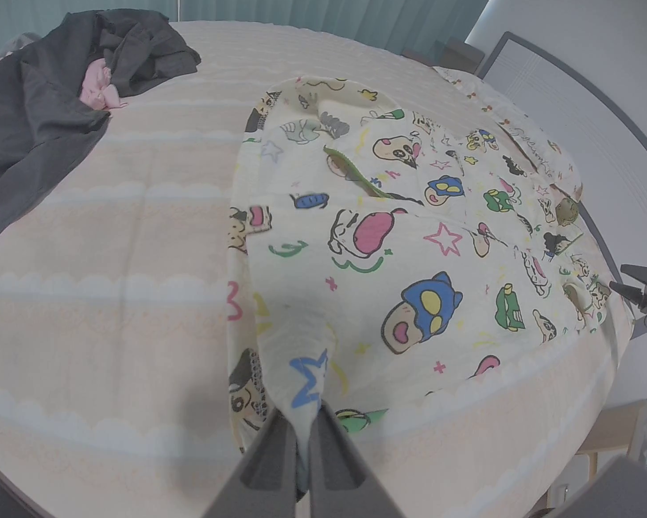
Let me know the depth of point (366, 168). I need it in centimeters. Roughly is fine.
Roughly 18 cm.

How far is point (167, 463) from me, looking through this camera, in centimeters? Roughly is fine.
Roughly 6 cm.

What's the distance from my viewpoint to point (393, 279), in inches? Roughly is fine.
Roughly 5 in.

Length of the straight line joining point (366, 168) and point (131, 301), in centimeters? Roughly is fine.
Roughly 19 cm.

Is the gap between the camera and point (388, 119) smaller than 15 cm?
No.

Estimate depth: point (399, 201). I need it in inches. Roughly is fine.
Roughly 6 in.

